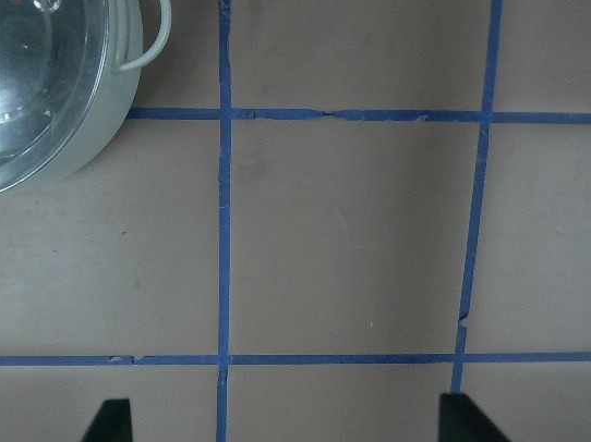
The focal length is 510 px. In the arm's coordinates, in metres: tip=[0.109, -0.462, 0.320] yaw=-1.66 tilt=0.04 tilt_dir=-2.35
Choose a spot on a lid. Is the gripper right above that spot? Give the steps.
Lid: pixel (0, 41)
Going straight down, the gripper lands at: (247, 239)
Gap right in the picture ≈ -0.190 m
Gap up in the picture ≈ 0.172 m
Picture right, in the arm's axes = (cos(yaw), sin(yaw)) = (cos(-1.66), sin(-1.66)) = (-0.089, -0.996)
Picture up, in the arm's axes = (-sin(yaw), cos(yaw)) = (0.996, -0.089)
Move = gap right × picture right + gap up × picture up = -0.190 × (-0.089, -0.996) + 0.172 × (0.996, -0.089) = (0.188, 0.174) m
Target = tip + move = (0.109, -0.462) + (0.188, 0.174) = (0.297, -0.288) m
Distance to move = √(0.188² + 0.174²) = 0.256 m
Lined up (within 0.02 m)? 0.256 ≥ 0.02, so no
